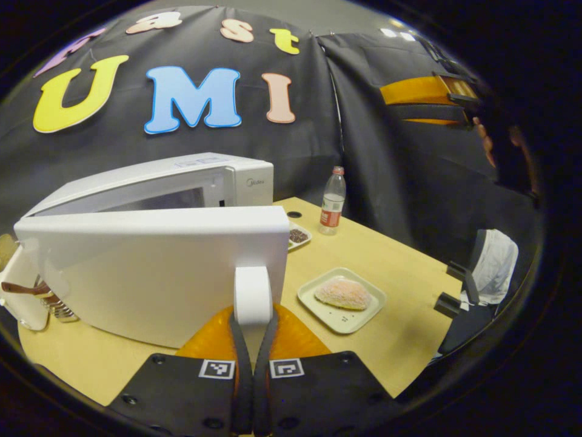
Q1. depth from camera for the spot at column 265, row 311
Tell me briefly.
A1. I'd estimate 10 cm.

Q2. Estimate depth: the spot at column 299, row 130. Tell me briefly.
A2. I'd estimate 86 cm.

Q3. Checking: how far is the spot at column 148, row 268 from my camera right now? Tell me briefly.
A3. That's 11 cm.

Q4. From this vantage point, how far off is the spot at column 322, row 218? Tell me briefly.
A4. Maybe 62 cm.

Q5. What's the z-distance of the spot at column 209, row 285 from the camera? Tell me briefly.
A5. Roughly 12 cm from the viewpoint.

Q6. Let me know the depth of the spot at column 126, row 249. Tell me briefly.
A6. Approximately 10 cm.

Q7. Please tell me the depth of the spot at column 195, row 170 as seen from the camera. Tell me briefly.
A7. Close to 25 cm.

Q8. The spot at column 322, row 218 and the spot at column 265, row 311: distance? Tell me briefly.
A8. About 54 cm.

